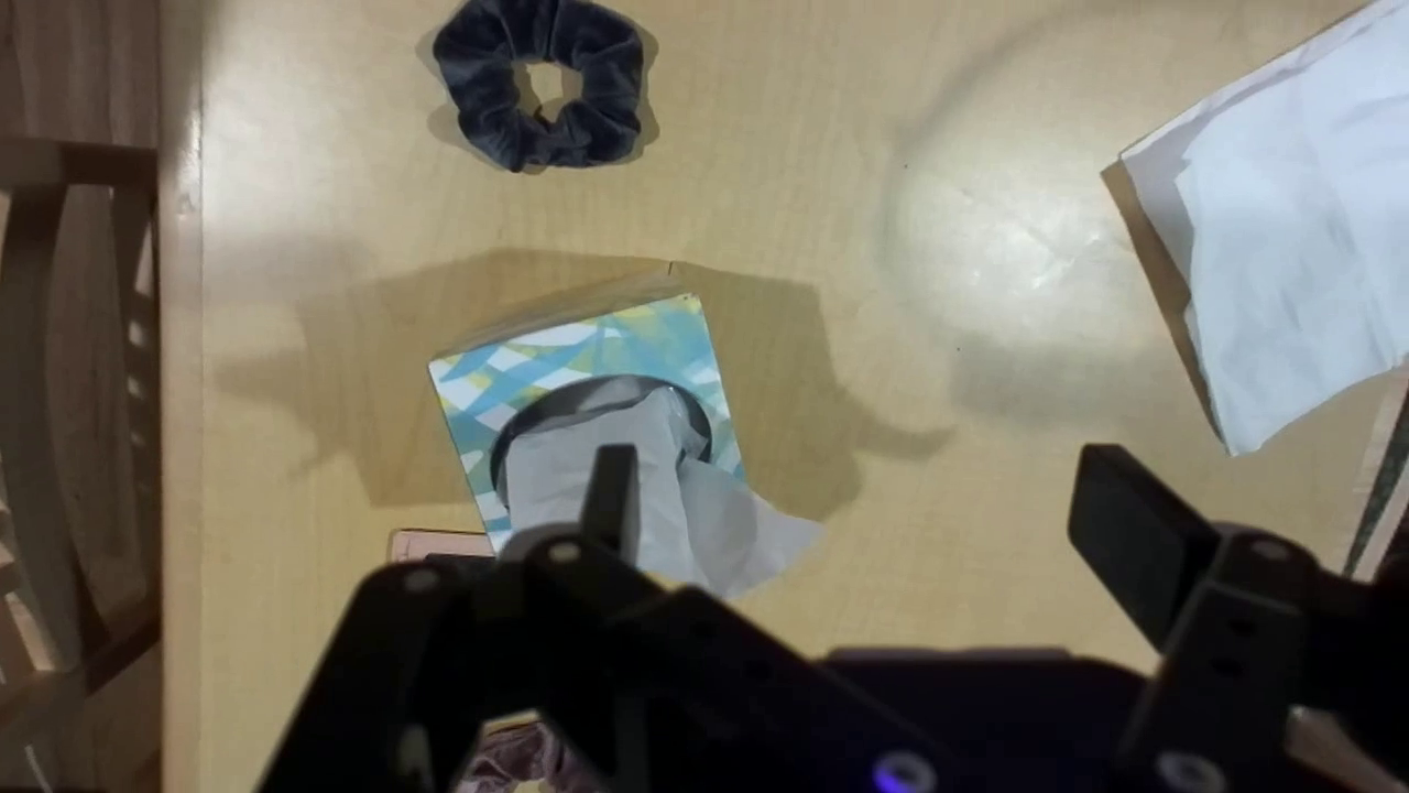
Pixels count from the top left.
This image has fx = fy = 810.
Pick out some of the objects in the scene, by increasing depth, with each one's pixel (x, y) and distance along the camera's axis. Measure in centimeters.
blue patterned tissue box: [651, 326], 32.2 cm
dark blue scrunchie: [474, 53], 39.3 cm
wooden chair: [56, 649], 67.7 cm

